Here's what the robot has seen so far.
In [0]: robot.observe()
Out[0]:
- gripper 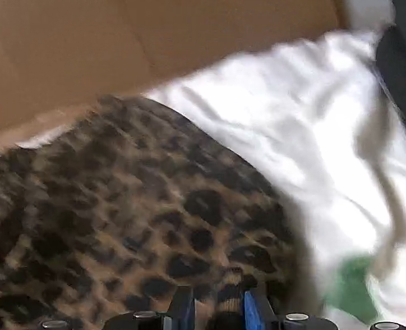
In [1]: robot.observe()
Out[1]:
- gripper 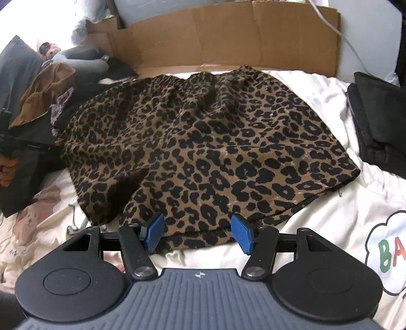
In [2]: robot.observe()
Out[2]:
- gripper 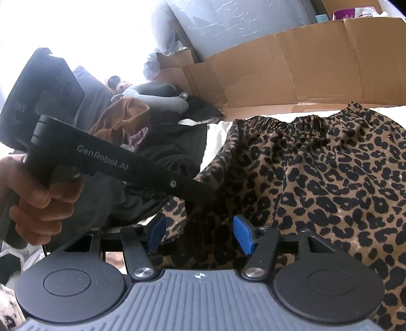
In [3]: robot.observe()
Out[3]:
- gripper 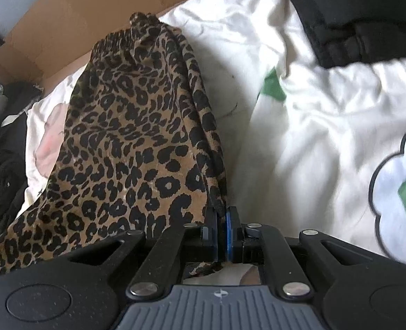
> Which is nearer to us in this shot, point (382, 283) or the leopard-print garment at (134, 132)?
point (382, 283)
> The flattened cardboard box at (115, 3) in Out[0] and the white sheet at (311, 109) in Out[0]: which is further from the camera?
flattened cardboard box
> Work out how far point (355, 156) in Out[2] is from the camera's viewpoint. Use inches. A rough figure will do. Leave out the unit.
8
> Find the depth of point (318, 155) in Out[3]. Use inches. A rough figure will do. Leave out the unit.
8
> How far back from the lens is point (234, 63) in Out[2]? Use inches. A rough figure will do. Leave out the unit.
22
